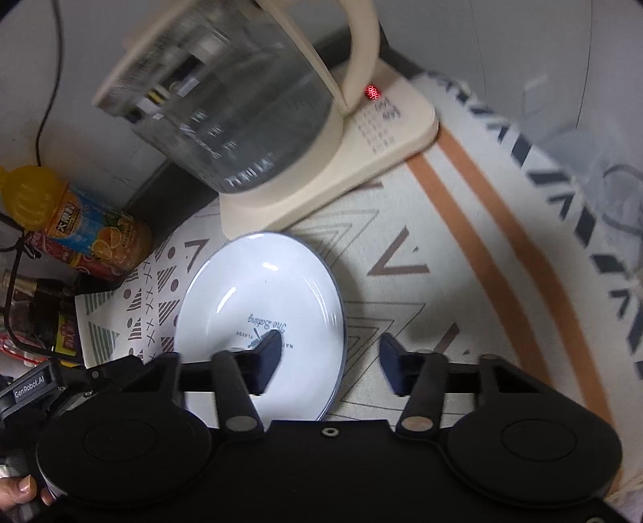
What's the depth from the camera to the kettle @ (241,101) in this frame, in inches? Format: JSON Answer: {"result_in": 6.2}
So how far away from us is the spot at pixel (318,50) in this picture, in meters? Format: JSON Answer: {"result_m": 0.297}
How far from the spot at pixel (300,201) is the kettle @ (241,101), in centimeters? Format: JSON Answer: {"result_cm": 9.9}
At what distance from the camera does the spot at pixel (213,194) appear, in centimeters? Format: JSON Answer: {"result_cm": 33.0}
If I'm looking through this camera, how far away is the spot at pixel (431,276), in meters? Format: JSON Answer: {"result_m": 0.194}
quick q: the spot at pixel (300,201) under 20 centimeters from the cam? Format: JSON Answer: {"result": false}
